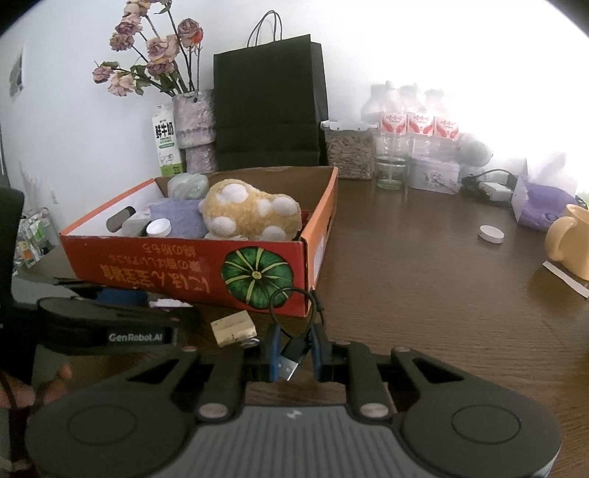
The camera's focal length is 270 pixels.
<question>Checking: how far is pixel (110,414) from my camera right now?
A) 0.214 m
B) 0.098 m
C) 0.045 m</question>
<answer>C</answer>
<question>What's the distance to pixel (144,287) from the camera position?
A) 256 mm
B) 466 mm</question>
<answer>A</answer>
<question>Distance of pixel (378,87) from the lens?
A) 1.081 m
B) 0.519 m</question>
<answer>B</answer>
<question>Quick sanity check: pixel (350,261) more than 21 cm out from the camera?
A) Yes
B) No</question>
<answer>A</answer>
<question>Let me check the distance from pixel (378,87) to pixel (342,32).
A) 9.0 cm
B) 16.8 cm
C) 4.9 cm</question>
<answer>B</answer>
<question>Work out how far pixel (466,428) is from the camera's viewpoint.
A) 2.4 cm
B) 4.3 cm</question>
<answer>B</answer>
